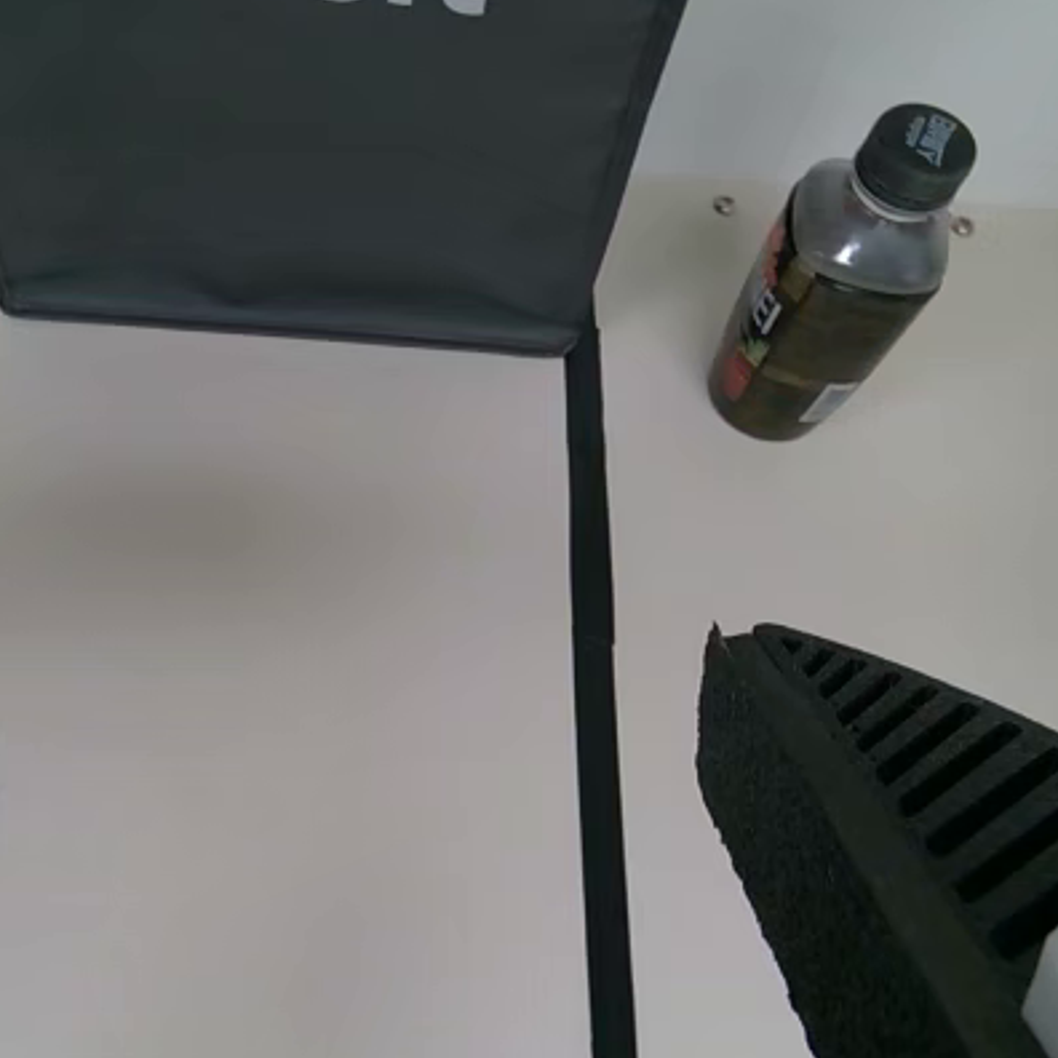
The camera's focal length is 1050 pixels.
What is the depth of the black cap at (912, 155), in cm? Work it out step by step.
Actual size ≈ 3.8 cm
Edges: (874, 131), (960, 186)
Size in pixels = √((960 − 874)² + (186 − 131)²) = 102 px
Depth = focal length × actual size ÷ size in pixels = 1050 × 3.8 ÷ 102 = 39.1 cm
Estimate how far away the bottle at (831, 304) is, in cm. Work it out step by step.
Actual size ≈ 16.3 cm
Edges: (766, 436), (931, 107)
Size in pixels = √((931 − 766)² + (436 − 107)²) = 368 px
Depth = focal length × actual size ÷ size in pixels = 1050 × 16.3 ÷ 368 = 46.5 cm
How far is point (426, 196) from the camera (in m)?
0.46
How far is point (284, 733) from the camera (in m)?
0.45
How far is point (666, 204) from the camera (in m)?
0.60
